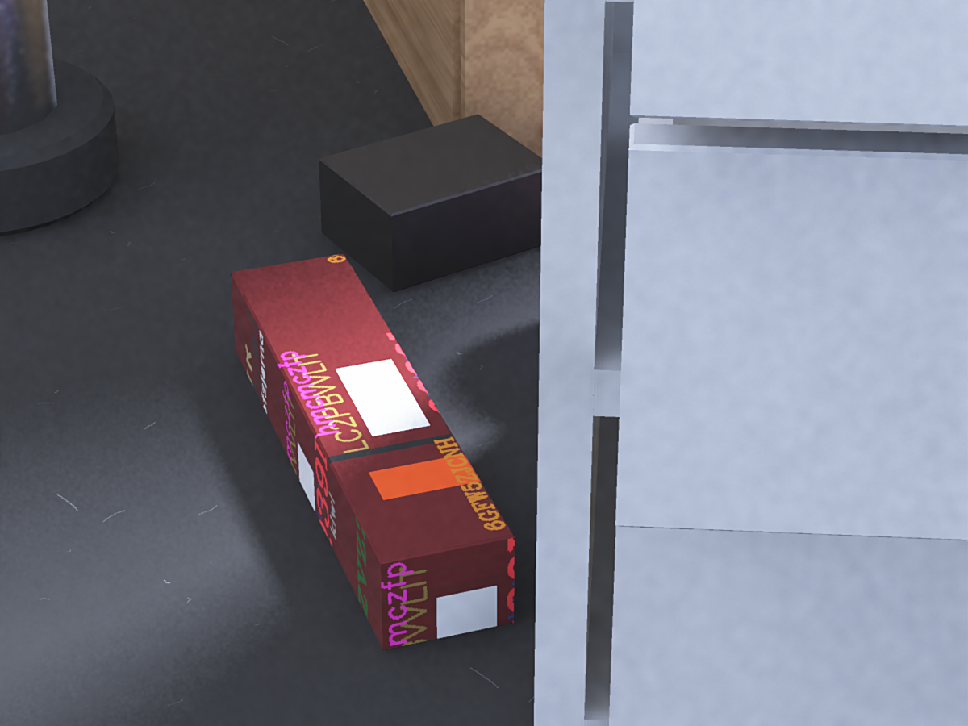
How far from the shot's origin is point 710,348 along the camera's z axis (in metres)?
0.56

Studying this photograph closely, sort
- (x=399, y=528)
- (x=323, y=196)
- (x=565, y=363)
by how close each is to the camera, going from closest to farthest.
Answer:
(x=565, y=363) < (x=399, y=528) < (x=323, y=196)

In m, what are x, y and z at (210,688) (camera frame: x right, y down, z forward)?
(-0.083, 0.099, 0.747)

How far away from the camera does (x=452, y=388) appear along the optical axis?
35.10 inches

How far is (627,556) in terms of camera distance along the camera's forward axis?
66.6cm

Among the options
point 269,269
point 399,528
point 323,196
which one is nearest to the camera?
point 399,528

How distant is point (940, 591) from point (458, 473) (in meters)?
0.18

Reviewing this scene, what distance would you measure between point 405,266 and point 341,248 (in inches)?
1.63

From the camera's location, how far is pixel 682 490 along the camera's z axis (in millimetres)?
580

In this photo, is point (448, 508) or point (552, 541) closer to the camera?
point (552, 541)

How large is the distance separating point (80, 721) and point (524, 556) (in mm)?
157

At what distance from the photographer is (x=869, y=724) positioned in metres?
0.69

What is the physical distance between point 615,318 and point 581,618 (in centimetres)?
8.7

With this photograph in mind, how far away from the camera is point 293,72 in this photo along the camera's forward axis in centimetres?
112.0

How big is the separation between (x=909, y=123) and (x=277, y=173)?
0.56 meters

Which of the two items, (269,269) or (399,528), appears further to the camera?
(269,269)

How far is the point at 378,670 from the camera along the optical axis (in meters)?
0.75

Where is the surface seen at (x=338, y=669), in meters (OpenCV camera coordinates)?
(-0.045, 0.094, 0.754)

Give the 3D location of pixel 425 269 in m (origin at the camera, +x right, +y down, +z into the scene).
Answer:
(-0.023, -0.036, 0.953)

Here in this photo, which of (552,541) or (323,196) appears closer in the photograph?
(552,541)

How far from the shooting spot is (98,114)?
1003mm

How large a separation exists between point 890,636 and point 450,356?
278mm

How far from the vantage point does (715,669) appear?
2.244 ft
